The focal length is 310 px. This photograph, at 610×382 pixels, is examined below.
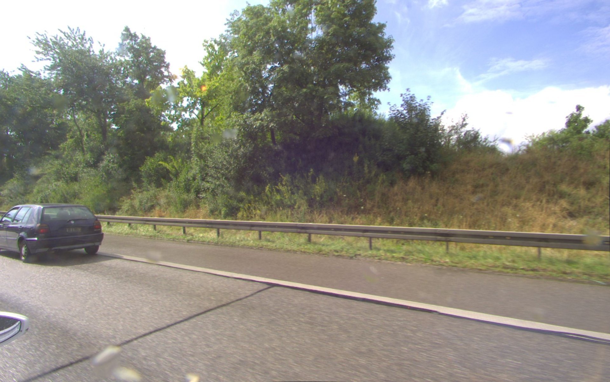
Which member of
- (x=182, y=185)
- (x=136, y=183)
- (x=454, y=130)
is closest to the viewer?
(x=454, y=130)

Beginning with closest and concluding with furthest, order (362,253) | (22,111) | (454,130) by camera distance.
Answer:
(362,253) → (454,130) → (22,111)

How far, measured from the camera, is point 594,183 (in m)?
11.5

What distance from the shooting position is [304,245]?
953cm

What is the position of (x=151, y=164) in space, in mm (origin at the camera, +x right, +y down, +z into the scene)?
(-10546, -2149, 21303)

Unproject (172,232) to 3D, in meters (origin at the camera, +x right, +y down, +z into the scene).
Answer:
(-5.65, 1.46, 13.21)

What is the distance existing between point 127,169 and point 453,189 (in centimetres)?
2454

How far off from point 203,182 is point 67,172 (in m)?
20.0

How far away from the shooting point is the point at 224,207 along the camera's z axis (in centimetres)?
1640

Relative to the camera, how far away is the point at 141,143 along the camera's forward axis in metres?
25.4

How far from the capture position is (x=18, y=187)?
108 feet

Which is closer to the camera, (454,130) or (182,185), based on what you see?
(454,130)

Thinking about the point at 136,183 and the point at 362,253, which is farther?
the point at 136,183

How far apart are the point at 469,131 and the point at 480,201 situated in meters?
5.31

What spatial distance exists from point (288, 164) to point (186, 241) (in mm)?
6415

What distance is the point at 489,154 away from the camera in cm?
1456

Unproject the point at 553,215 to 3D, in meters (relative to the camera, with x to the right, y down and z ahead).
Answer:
(8.62, 0.61, 10.83)

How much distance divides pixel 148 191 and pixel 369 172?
1505 cm

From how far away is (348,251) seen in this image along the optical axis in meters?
8.54

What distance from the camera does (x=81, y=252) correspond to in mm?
9010

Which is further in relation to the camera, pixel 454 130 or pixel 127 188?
pixel 127 188

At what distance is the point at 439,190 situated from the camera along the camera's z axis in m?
12.8

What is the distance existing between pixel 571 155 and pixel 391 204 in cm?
815
